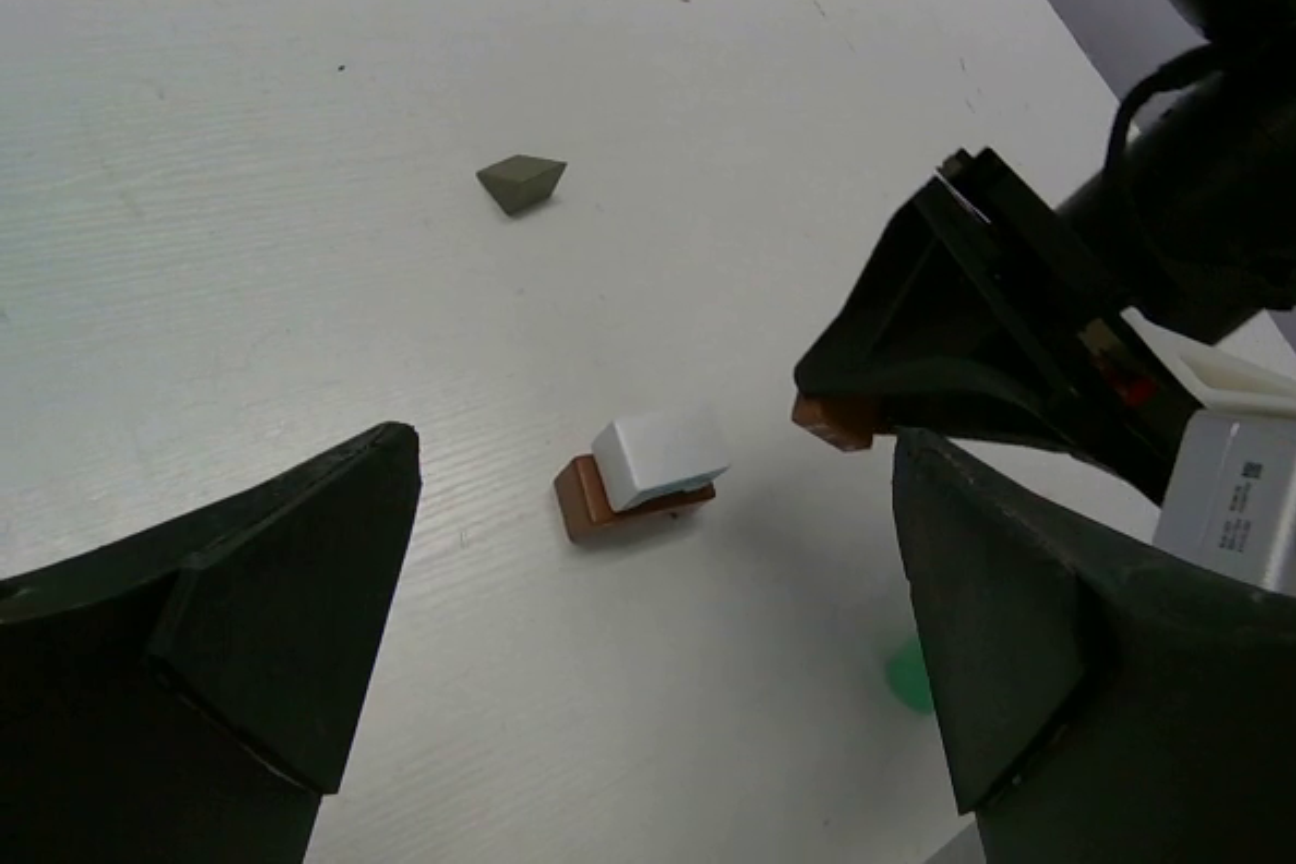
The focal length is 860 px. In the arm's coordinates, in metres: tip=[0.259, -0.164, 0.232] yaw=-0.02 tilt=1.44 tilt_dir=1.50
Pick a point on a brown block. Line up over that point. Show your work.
Brown block: at (579, 487)
Where the gripper would land: (428, 667)
Gap right in the image: about 0.045 m
Gap up in the image: about 0.069 m
Image right, in the arm's axes = (cos(yaw), sin(yaw)) = (cos(-0.02), sin(-0.02)) = (1.000, -0.020)
Image up, in the arm's axes = (-sin(yaw), cos(yaw)) = (0.020, 1.000)
Move = gap right * image right + gap up * image up = 0.045 * (1.000, -0.020) + 0.069 * (0.020, 1.000) = (0.046, 0.068) m
Goal = tip + move = (0.259, -0.164) + (0.046, 0.068) = (0.305, -0.096) m
Length of the move = sqrt(0.046^2 + 0.068^2) = 0.082 m
Lined up already (within 0.02 m)? 0.082 >= 0.02, so no
